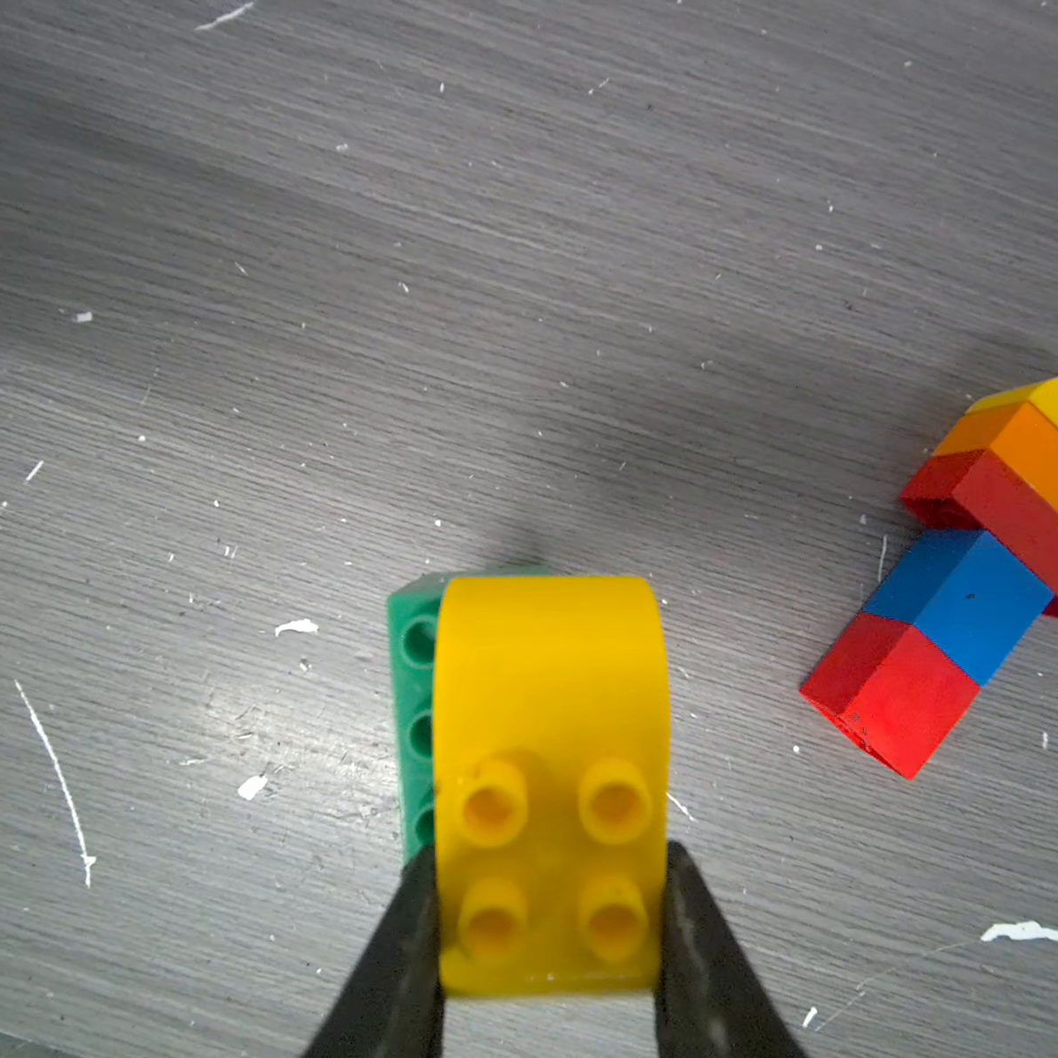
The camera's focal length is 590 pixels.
- How much distance separates the camera from the yellow dome-shaped studded plastic brick at (x=549, y=648)? (in millimeters)
- 82 mm
- Please check if the yellow dome-shaped studded plastic brick at (x=549, y=648)'s width goes beyond 53 mm. Write 1 for yes and 0 for no.
- 0
